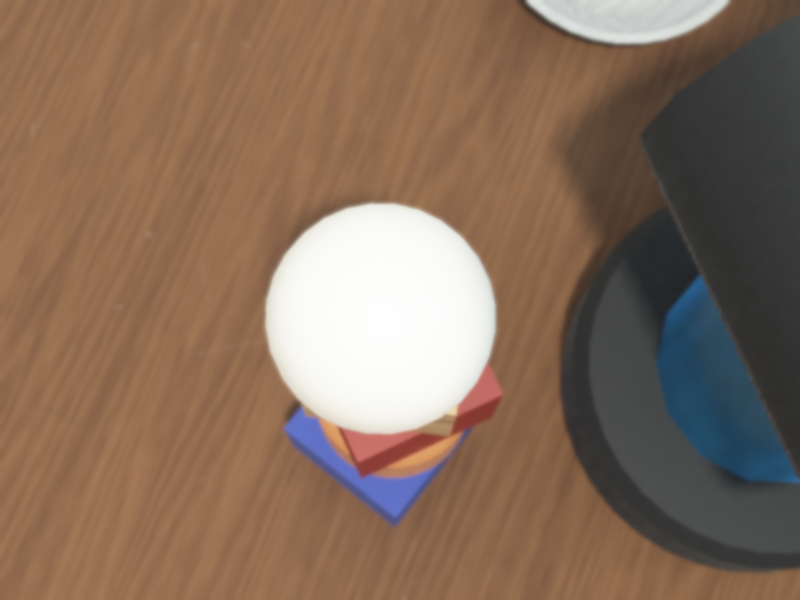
Roughly how far is the surface at column 122, row 33 from the ball at column 380, row 318 in the actual scene?
(A) 234 mm
(B) 156 mm
(C) 69 mm
(D) 104 mm
Answer:
(A) 234 mm
If you stretched a string from the surface at column 433, row 138 straight to the surface at column 398, row 135, how long would it be?
(A) 40 mm
(B) 76 mm
(C) 21 mm
(D) 11 mm
Answer:
(D) 11 mm
Is the ball at column 380, row 318 more than 190 mm from where the picture was taken?
(A) No
(B) Yes
Answer:
(B) Yes
In this picture, how far from the camera is the surface at column 398, row 135?
(A) 239 mm
(B) 436 mm
Answer:
(B) 436 mm
Tell me the distance from the camera to the surface at column 433, row 138.
(A) 436 mm
(B) 1640 mm
(C) 846 mm
Answer:
(A) 436 mm
What distance is there between the surface at column 308, row 465 and the surface at column 613, row 501?
(A) 89 mm
(B) 43 mm
Answer:
(A) 89 mm
